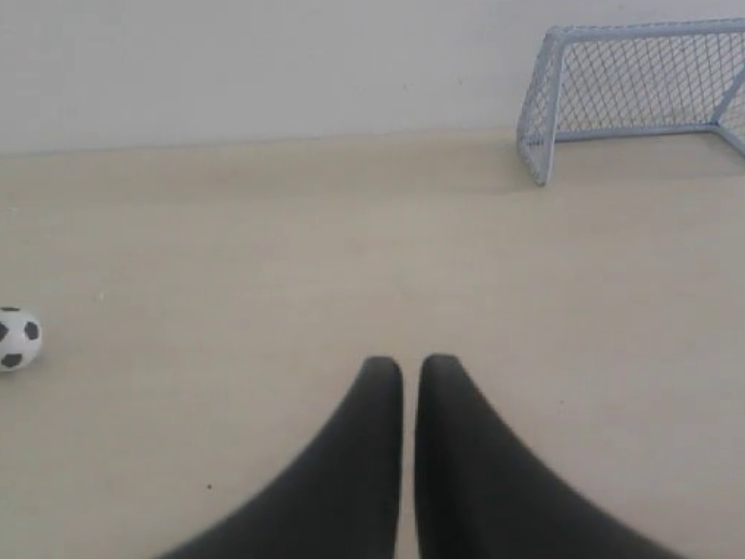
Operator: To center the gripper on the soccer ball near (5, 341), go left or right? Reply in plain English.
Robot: Relative to the gripper, the soccer ball near (5, 341) is on the left.
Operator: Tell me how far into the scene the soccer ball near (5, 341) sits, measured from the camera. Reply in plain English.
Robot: The depth of the soccer ball near (5, 341) is 40.8 centimeters.
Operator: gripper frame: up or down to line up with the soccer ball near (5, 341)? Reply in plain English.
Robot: For pointing at the soccer ball near (5, 341), the required vertical shift in the gripper frame is down.
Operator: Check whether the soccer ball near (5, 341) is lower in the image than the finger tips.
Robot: No.
